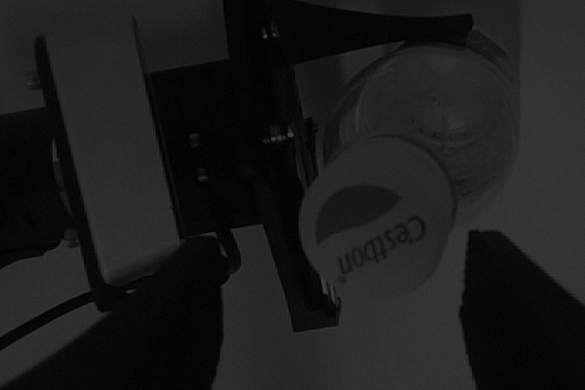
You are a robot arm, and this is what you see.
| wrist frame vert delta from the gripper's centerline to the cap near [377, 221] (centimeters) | 1.3 up |
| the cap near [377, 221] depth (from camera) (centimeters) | 11.6 |
